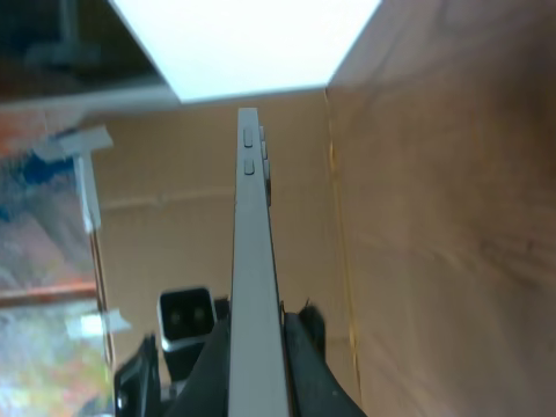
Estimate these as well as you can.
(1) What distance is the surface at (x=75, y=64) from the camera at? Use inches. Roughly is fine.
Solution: 34 inches
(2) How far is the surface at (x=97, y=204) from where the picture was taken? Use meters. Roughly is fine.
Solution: 0.89 meters
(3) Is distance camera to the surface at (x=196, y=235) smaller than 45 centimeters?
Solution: no
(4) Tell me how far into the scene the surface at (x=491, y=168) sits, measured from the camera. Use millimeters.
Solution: 339 millimeters
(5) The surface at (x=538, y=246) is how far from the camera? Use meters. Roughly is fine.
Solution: 0.30 meters
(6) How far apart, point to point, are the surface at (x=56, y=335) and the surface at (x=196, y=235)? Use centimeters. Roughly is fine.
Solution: 43 centimeters
